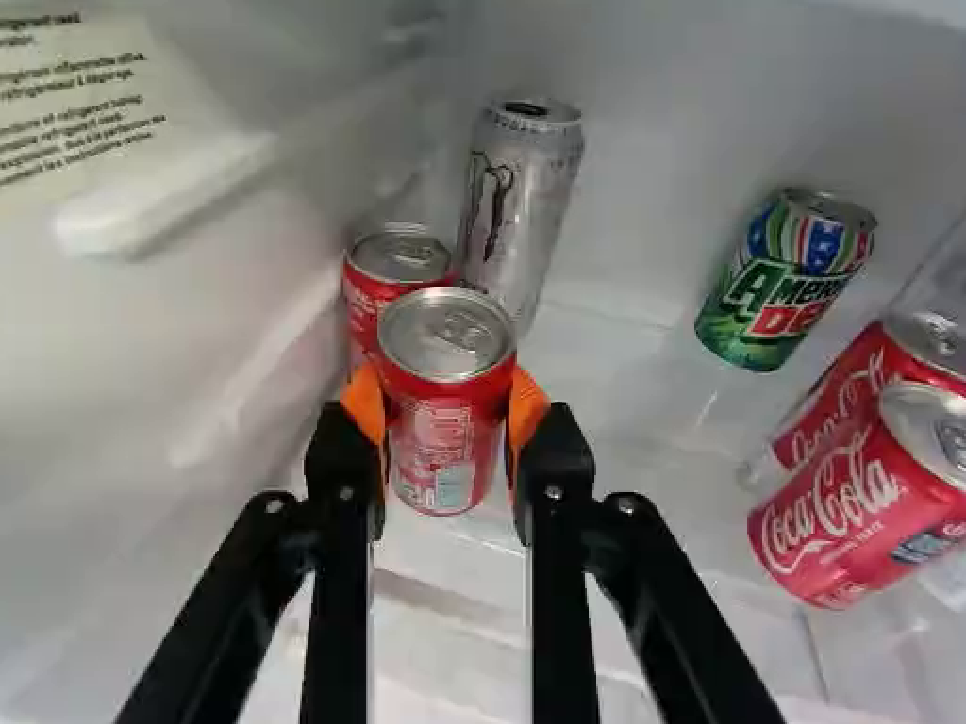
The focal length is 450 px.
- Compare the depth of the red can at (448, 387) and the green can at (785, 278); which is closer to the camera?
- The red can.
- Give me the longest visible dimension of the green can at (785, 278). Round it.
- ~13 cm.
- How far from the red can at (448, 387) is the tall silver can at (525, 191)? Round it.
- ~15 cm.
- Depth reading at the tall silver can at (525, 191)? Round it.
- ~25 cm.
